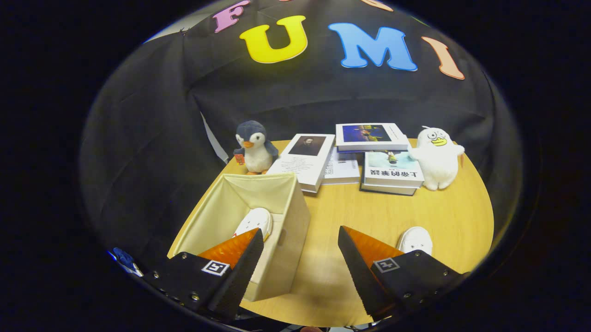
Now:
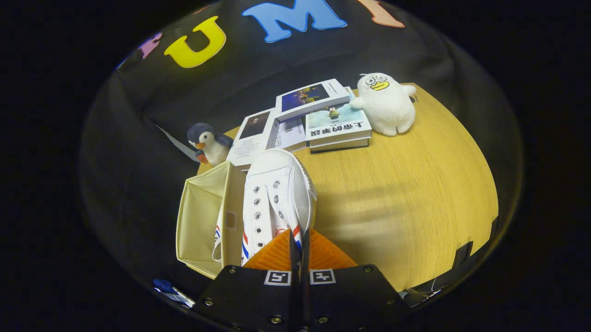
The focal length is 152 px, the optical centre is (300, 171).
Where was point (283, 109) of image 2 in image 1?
[345, 139]
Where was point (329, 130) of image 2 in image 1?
[388, 173]
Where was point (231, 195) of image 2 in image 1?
[287, 212]
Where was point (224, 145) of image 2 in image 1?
[271, 154]
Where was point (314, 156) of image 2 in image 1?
[362, 194]
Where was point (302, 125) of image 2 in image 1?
[356, 161]
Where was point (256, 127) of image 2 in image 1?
[308, 148]
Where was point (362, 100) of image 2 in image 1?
[420, 152]
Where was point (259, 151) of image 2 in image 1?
[312, 173]
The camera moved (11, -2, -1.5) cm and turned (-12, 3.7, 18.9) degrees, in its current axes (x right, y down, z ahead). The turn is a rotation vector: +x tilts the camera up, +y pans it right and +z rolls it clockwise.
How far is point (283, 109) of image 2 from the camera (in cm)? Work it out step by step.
Same point in image 1: (345, 139)
Lens distortion: too large to triangulate
Depth ≈ 44.1 cm
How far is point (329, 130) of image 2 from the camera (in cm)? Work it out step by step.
Same point in image 1: (388, 173)
Lens distortion: too large to triangulate
Depth ≈ 35.7 cm
